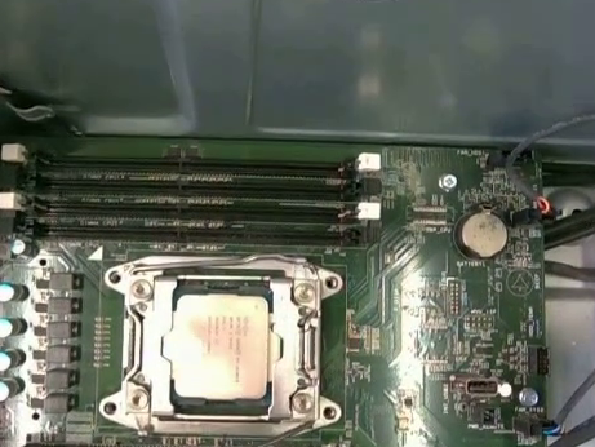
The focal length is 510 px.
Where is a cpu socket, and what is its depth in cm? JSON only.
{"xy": [221, 348], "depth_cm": 21.3}
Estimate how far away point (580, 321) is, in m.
0.240
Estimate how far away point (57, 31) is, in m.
0.152
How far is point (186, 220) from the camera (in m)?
0.224
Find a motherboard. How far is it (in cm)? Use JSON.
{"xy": [115, 313], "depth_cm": 22.1}
